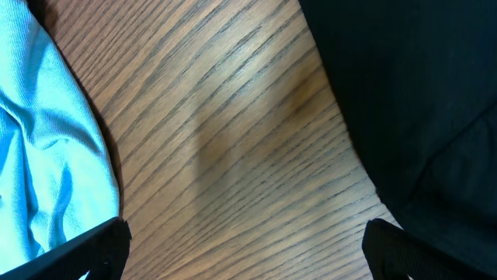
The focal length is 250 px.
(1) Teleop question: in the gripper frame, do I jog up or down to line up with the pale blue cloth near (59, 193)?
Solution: down
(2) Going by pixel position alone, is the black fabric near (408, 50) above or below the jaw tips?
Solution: above
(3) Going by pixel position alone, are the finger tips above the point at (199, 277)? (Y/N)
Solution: Y
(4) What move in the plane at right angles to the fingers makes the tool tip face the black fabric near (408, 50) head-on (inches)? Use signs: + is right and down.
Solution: (3.2, -2.3)
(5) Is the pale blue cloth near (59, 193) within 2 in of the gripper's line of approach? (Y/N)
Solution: N
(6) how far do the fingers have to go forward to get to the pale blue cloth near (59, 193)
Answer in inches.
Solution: 3.0
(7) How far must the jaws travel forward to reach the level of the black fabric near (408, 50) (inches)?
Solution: 2.5
